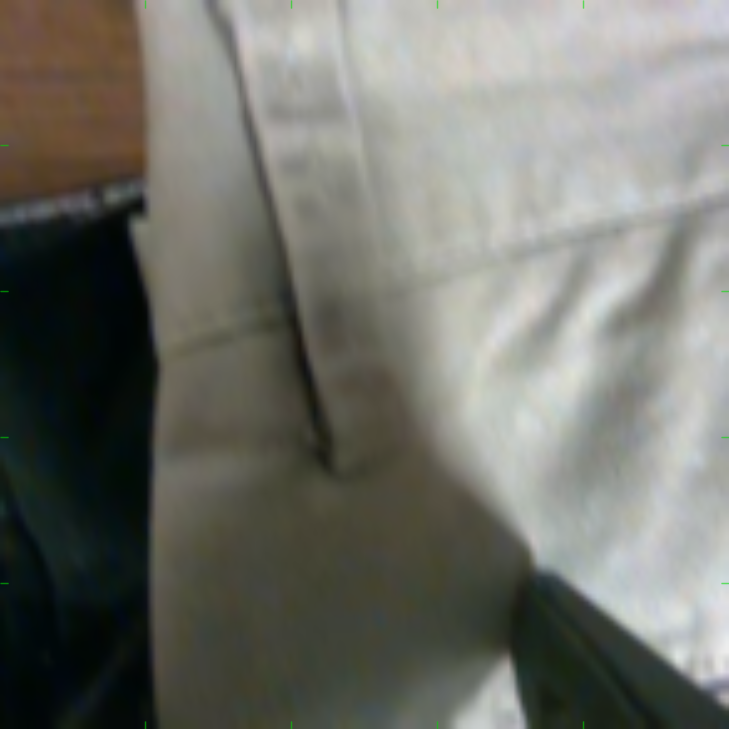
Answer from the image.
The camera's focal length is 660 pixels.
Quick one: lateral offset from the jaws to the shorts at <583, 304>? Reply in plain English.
The arm's lateral step to align the jaws with the shorts at <583, 304> is 32 mm to the right.
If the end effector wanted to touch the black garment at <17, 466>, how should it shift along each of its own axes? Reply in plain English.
The hand-frame displacement from the fingertips to the black garment at <17, 466> is 47 mm to the left, 20 mm up and 5 mm forward.
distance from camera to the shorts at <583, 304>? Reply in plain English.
In camera coordinates, the shorts at <583, 304> have a depth of 92 mm.
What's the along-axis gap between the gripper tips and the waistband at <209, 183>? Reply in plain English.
Along where the gripper points, the separation between its tips and the waistband at <209, 183> is 14 mm.
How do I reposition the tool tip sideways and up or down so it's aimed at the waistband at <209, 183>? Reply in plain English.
Along its own axes, the gripper should go toward the waistband at <209, 183> by 19 mm to the left and 57 mm up.
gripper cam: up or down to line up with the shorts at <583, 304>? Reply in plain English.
Aiming the end effector at the shorts at <583, 304> requires, in the camera image, a move up.
